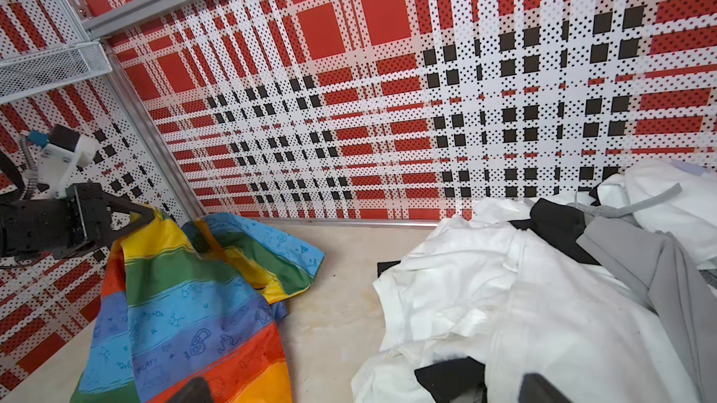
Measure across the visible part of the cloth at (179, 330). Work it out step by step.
Physical span ≈ 27.4 cm
Edges: (100, 309), (284, 359)
Apparent span = sqrt((284 - 100)^2 + (359 - 309)^2) = 191 px
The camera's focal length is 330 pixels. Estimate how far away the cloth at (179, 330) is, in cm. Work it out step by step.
Distance = focal length * physical span / apparent span = 330 * 27.4 / 191 = 47.3 cm
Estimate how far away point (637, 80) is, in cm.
42.6
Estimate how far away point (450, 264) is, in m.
0.420
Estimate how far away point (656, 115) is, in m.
0.438
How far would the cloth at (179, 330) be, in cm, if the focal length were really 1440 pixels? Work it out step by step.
Distance = focal length * physical span / apparent span = 1440 * 27.4 / 191 = 206.6 cm
